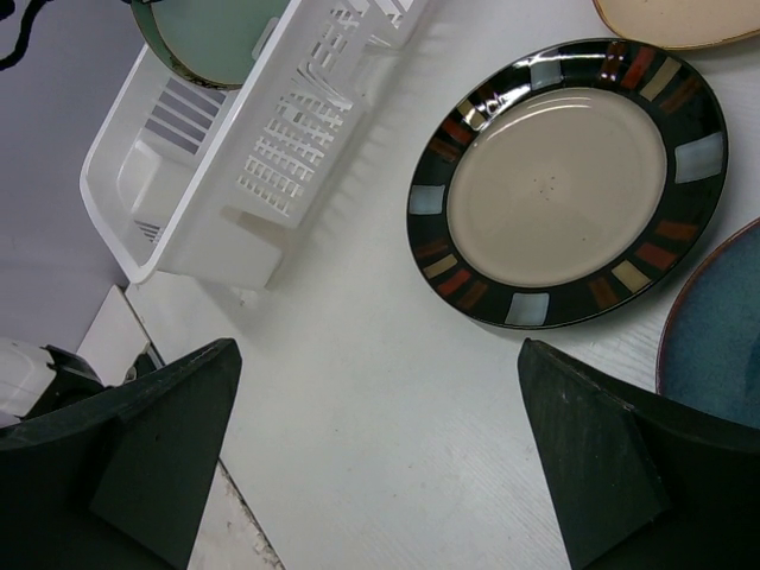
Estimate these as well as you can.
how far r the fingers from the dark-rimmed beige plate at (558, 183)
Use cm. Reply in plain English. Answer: About 24.9 cm straight-line.
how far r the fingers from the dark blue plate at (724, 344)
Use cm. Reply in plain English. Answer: About 21.1 cm straight-line.
